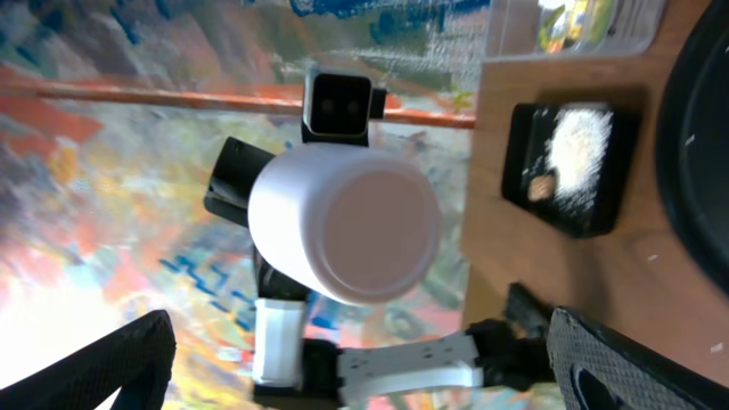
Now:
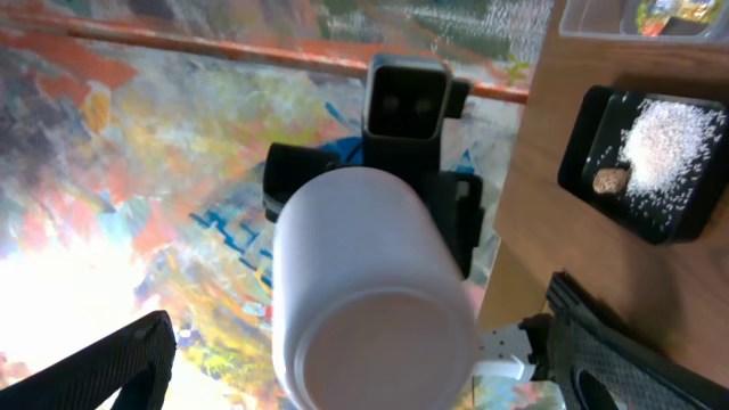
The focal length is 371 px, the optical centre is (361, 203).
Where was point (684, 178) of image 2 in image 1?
[597, 174]
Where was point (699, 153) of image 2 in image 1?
[605, 150]
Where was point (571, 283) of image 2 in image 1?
[526, 291]
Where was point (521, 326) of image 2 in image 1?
[468, 332]
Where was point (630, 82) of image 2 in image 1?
[549, 97]
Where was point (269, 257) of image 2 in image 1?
[241, 299]
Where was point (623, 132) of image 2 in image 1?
[547, 142]
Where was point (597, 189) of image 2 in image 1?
[532, 197]
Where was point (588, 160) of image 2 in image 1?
[524, 172]
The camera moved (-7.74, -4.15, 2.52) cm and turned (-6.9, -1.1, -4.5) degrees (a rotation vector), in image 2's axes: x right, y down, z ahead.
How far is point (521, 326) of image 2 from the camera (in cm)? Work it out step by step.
Match in image 1: (468, 332)
Lens distortion: small
Corrected for the turn = (468, 332) rotated by (6.9, 1.1, 4.5) degrees = (463, 292)
Shift in x = 463 − 521 = -58 px
Pixels from centre = 463 − 361 = 102 px
Depth = (focal length × move right − pixels from centre × move ahead) ÷ shift = (371 × (-7.74) − 102 × 2.52) ÷ (-58) = (-2871.54 − 257.04) ÷ (-58) = -3128.58 ÷ (-58) = 53.9 cm
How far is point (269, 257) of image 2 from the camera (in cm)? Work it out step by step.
Match in image 1: (241, 299)
Lens distortion: small
Corrected for the turn = (241, 299) rotated by (6.9, 1.1, 4.5) degrees = (246, 243)
Shift in x = 246 − 269 = -23 px
Pixels from centre = 246 − 361 = -115 px
Depth = (focal length × move right − pixels from centre × move ahead) ÷ shift = (371 × (-7.74) − (-115) × 2.52) ÷ (-23) = (-2871.54 − (-289.8)) ÷ (-23) = -2581.74 ÷ (-23) = 112.2 cm
